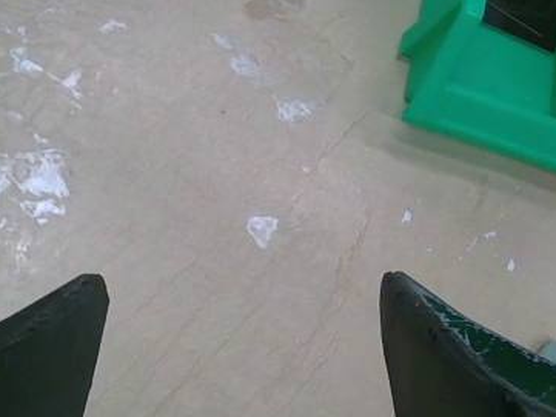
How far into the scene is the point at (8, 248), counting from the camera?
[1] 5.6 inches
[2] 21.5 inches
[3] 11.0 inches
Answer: 3
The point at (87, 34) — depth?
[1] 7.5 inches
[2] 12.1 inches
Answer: 2
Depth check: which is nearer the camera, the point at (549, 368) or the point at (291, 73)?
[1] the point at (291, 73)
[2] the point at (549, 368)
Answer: 2
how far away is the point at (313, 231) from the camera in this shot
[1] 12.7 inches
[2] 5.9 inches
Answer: 1
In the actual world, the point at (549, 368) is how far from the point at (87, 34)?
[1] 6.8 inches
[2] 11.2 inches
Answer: 2
